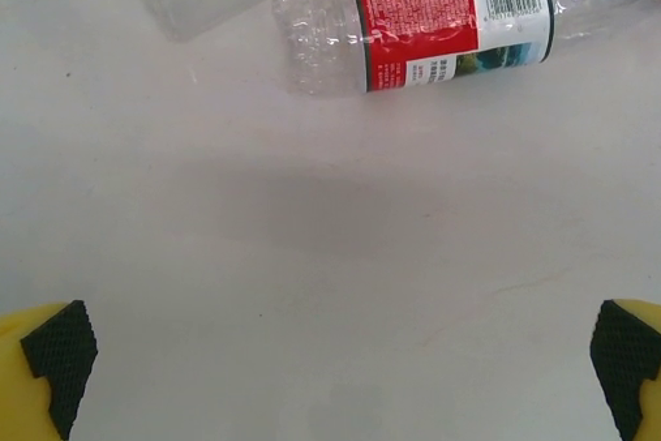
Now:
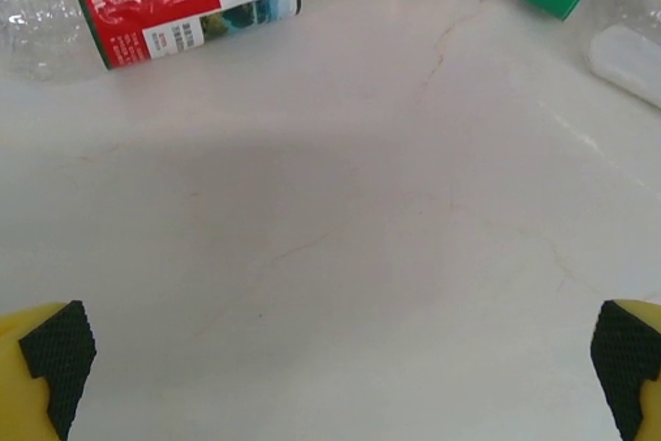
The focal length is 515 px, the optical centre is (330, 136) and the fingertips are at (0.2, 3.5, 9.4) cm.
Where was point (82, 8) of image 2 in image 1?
[363, 37]
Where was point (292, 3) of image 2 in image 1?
[541, 51]
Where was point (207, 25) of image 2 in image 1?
[461, 63]
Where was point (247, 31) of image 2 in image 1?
[490, 72]
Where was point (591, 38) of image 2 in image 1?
out of view
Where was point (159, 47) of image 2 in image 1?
[415, 78]
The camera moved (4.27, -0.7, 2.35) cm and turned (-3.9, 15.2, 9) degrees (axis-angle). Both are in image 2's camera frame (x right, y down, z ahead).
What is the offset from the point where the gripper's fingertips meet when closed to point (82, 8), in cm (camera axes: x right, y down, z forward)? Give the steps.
In image 1: (363, 37)
Lens distortion: small
Without the rotation = (363, 37) rotated by (3.9, -15.2, -9) degrees = (205, 4)
Disparity in x = 205 − 82 = 123 px
Pixels from centre = 205 − 330 = -125 px
Depth = (focal length × move right − pixels from centre × move ahead) ÷ disparity = (515 × 4.27 − (-125) × 2.35) ÷ 123 = (2199.05 − (-293.75)) ÷ 123 = 2492.8 ÷ 123 = 20.3 cm
Right of the camera = (x − centre x) × depth ÷ focal length = (82 − 330) × 20.3 ÷ 515 = -9.8 cm
Down from the camera = (y − centre y) × depth ÷ focal length = (8 − 136) × 20.3 ÷ 515 = -5.0 cm
From the fingertips = (right, down, depth) − fingertips = (-9.8, -5.0, 20.3) − (0.2, 3.5, 9.4) = (-10.0, -8.5, 10.9) cm
Between the fingers? no
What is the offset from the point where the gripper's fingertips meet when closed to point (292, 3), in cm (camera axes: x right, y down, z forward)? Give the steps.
In image 1: (541, 51)
Lens distortion: small
Without the rotation = (541, 51) rotated by (3.9, -15.2, -9) degrees = (379, 1)
Disparity in x = 379 − 292 = 87 px
Pixels from centre = 379 − 330 = 49 px
Depth = (focal length × move right − pixels from centre × move ahead) ÷ disparity = (515 × 4.27 − 49 × 2.35) ÷ 87 = (2199.05 − 115.15) ÷ 87 = 2083.9 ÷ 87 = 24.0 cm
Right of the camera = (x − centre x) × depth ÷ focal length = (292 − 330) × 24.0 ÷ 515 = -1.8 cm
Down from the camera = (y − centre y) × depth ÷ focal length = (3 − 136) × 24.0 ÷ 515 = -6.2 cm
From the fingertips = (right, down, depth) − fingertips = (-1.8, -6.2, 24.0) − (0.2, 3.5, 9.4) = (-2.0, -9.7, 14.6) cm
Between the fingers? no
